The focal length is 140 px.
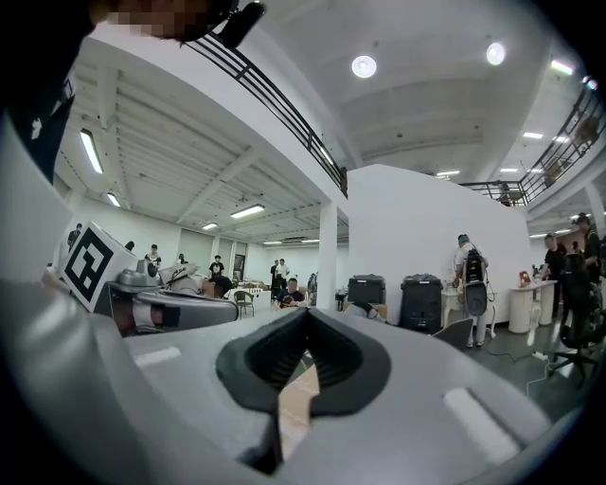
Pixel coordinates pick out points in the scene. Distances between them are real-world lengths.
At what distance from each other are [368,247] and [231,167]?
9.221ft

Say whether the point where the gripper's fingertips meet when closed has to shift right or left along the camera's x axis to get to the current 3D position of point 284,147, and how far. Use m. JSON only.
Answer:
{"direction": "left", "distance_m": 0.250}

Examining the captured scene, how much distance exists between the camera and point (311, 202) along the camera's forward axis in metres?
3.047

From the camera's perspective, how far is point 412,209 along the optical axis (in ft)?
7.868

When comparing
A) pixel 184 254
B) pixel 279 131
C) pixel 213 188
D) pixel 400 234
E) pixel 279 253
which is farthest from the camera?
pixel 279 253

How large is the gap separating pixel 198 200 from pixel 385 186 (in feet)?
13.435

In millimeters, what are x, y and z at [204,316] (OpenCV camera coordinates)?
(-99, 76, 109)

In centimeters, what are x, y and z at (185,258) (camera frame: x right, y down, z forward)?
(-451.5, 75.4, 429.4)

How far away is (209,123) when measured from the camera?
1.148m

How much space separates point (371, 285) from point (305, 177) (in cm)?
182.5

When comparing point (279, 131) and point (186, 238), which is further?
point (186, 238)

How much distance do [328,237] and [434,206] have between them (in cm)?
220.5

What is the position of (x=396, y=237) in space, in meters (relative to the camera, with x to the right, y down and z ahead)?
(1.728, -0.010, 2.481)

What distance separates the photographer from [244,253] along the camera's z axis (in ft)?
18.581

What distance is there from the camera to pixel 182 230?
13.980 ft

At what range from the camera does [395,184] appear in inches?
104.84

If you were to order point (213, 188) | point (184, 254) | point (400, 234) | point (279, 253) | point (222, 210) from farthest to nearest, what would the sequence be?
point (279, 253)
point (184, 254)
point (222, 210)
point (400, 234)
point (213, 188)

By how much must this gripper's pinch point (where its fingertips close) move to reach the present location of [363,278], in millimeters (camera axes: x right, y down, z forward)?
(873, 581, 1948)

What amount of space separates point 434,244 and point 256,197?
3.621 m

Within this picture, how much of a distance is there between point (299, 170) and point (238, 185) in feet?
4.482

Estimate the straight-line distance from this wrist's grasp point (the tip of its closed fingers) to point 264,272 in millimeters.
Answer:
6087

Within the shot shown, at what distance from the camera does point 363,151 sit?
5.221 meters

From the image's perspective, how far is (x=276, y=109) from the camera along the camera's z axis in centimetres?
162.7

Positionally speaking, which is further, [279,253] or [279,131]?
[279,253]

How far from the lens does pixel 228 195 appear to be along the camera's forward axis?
8.898 ft

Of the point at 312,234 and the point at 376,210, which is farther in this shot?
the point at 312,234

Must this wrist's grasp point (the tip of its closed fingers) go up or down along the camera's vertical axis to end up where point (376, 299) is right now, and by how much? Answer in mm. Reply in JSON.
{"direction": "down", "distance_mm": 856}
